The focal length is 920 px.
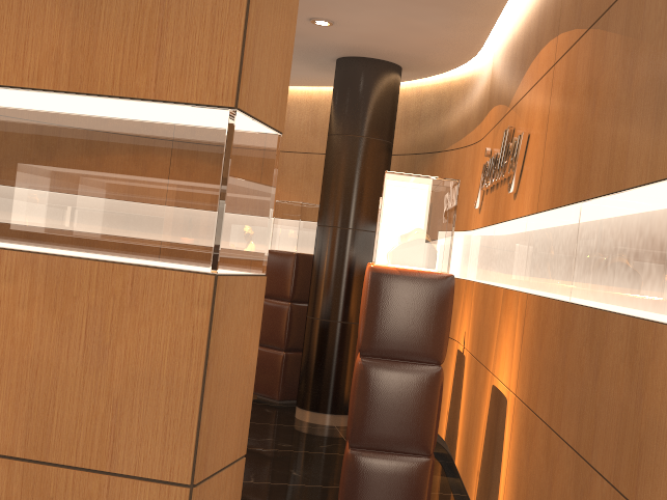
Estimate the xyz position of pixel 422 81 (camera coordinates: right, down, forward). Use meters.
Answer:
(0.88, -1.66, 9.03)

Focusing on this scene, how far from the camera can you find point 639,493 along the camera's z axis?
2452 mm

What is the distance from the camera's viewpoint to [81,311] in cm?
232

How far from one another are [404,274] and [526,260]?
64cm

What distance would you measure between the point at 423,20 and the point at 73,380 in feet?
16.5

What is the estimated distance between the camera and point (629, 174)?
2.93 metres

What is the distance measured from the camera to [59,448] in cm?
232

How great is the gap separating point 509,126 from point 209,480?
3.82 m

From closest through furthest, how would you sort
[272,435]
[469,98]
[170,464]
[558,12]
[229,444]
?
1. [170,464]
2. [229,444]
3. [558,12]
4. [272,435]
5. [469,98]

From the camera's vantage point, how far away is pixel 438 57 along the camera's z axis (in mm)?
7880

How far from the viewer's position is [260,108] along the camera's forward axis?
7.91ft

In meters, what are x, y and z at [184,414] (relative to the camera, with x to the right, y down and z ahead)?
(-0.36, 0.40, 2.25)

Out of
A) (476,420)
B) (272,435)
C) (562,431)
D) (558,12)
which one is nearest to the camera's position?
(562,431)

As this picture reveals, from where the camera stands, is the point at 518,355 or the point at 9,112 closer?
the point at 9,112

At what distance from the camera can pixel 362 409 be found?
15.8 feet

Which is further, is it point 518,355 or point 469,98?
point 469,98

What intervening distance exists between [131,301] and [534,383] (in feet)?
7.63

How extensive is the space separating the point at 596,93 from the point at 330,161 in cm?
495

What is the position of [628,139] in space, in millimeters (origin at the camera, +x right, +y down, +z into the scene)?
(978, -367, 2997)

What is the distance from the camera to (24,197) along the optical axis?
2365 millimetres

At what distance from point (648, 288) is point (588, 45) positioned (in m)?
1.54

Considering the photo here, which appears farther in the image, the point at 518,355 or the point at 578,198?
the point at 518,355

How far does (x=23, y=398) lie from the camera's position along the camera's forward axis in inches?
92.3
